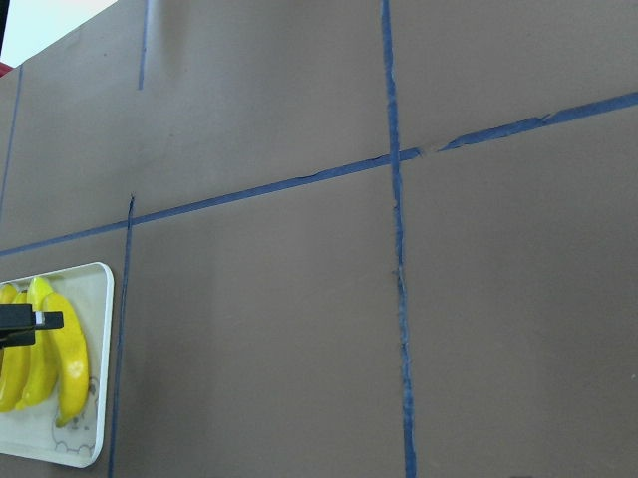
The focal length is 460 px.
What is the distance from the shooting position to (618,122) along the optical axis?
0.342m

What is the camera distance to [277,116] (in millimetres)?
530

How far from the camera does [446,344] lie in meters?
0.381

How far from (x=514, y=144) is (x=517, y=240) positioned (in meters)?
0.080

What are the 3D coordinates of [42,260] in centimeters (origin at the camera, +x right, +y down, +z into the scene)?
(-45.6, 3.8, 75.6)

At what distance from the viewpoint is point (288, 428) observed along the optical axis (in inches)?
17.61

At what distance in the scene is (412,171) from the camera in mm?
426

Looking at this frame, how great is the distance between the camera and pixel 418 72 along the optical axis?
441 millimetres

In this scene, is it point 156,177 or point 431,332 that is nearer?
point 431,332

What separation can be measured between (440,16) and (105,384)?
0.595 metres

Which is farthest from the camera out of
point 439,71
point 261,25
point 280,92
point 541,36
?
point 261,25

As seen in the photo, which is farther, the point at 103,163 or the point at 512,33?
the point at 103,163

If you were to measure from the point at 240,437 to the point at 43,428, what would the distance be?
0.380 meters

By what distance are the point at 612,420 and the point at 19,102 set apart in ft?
3.540

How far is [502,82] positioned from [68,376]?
2.032 feet

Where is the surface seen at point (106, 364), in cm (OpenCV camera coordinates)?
(-28.6, 17.0, 61.5)

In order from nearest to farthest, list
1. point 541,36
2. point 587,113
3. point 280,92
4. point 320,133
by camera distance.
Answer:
point 587,113
point 541,36
point 320,133
point 280,92

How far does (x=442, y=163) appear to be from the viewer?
0.411m

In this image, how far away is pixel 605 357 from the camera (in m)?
0.321

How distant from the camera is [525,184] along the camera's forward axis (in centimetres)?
37.0

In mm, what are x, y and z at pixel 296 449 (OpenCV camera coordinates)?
(-23, 202, 438)

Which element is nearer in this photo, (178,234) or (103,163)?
(178,234)

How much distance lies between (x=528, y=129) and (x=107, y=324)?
1.838 ft
